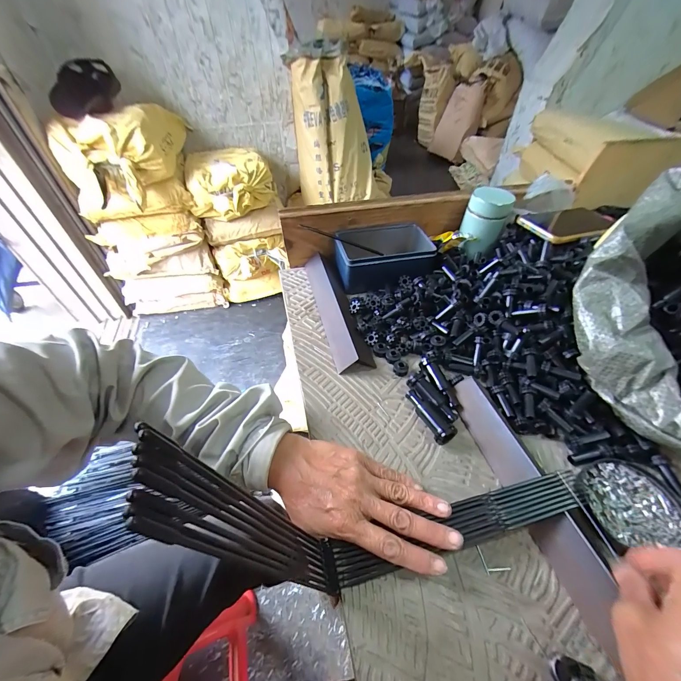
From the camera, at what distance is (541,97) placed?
6.732 ft

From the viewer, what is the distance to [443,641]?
0.710 ft

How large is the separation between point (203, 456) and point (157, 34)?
2222 millimetres

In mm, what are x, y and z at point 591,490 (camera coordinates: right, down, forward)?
(237, 142, 285)

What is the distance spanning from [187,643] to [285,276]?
557mm

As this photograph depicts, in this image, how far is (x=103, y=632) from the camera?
1.006ft

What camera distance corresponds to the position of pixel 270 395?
312mm

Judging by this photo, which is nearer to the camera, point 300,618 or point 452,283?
point 452,283

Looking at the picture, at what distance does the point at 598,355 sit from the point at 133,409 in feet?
1.51

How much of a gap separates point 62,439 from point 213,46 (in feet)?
7.27

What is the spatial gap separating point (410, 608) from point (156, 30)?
2399 mm

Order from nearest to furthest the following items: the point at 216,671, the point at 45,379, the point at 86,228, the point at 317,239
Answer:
the point at 45,379
the point at 317,239
the point at 216,671
the point at 86,228

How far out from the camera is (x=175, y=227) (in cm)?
152.8

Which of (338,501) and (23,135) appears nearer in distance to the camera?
(338,501)

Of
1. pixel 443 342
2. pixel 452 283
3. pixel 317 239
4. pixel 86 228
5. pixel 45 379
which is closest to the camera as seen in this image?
pixel 45 379

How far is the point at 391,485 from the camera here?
269 millimetres

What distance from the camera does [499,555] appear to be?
0.25 metres

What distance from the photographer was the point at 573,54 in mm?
1818

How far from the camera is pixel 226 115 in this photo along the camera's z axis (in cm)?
181.1

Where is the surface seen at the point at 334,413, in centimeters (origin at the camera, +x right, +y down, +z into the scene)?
(-0.7, 8.3, 34.3)

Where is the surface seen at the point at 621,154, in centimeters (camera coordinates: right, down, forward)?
(48.5, -32.0, 53.4)

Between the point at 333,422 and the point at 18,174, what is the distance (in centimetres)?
165.7

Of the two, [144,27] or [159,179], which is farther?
[144,27]
